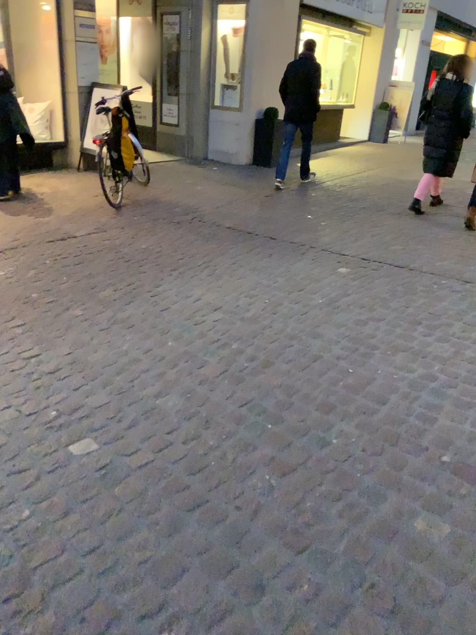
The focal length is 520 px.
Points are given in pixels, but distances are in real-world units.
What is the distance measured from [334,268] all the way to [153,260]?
1.40m

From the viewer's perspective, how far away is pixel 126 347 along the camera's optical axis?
108 inches

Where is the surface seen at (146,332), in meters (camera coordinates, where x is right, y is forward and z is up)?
(-0.51, 2.92, -0.12)

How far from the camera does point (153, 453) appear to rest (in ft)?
6.34

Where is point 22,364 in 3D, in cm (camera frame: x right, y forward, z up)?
(-105, 256, -26)

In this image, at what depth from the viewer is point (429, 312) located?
3.18 m

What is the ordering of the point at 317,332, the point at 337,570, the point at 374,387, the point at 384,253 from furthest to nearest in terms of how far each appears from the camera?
the point at 384,253
the point at 317,332
the point at 374,387
the point at 337,570

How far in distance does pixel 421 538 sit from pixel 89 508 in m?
1.03

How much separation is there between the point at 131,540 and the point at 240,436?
61 centimetres

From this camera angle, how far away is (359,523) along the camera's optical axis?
1.63 metres

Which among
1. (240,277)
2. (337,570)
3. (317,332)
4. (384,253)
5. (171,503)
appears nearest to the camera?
(337,570)

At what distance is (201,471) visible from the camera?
1.84 m

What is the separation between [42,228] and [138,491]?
379 cm

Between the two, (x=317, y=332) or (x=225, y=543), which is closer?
(x=225, y=543)

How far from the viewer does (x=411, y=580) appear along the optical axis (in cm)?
144

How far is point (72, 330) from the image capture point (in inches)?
116

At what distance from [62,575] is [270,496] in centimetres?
67

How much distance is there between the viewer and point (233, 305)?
3.29 meters

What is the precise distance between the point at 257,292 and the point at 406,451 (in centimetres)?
173

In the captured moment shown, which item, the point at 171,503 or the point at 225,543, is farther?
the point at 171,503

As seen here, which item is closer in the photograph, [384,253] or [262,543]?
[262,543]

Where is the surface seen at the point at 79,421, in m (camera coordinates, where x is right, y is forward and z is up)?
(-0.64, 2.12, -0.45)

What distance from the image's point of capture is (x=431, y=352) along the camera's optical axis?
269cm
